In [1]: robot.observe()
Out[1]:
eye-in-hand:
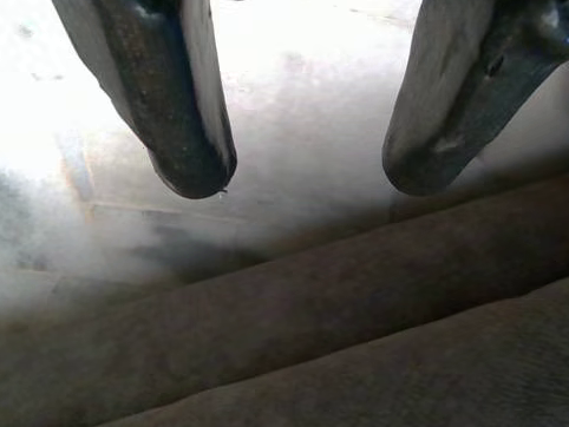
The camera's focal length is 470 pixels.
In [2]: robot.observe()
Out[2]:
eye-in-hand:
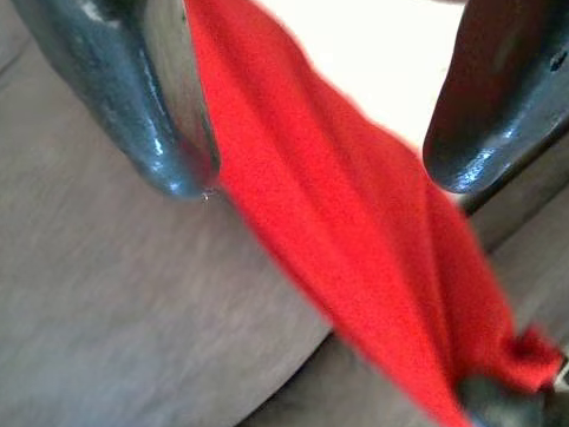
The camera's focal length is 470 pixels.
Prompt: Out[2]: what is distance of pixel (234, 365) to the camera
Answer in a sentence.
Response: Its depth is about 0.504 m.

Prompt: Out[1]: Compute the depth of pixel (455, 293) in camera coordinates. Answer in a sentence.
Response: It's about 0.354 m away.

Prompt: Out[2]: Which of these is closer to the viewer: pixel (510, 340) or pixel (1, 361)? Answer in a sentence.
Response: The closer one is pixel (510, 340).

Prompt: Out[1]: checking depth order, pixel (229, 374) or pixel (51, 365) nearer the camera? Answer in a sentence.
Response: Pixel (229, 374) is closer.

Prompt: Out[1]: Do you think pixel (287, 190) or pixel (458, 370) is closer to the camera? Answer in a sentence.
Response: Pixel (458, 370) is nearer the lens.

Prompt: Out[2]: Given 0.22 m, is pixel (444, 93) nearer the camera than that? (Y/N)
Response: Y

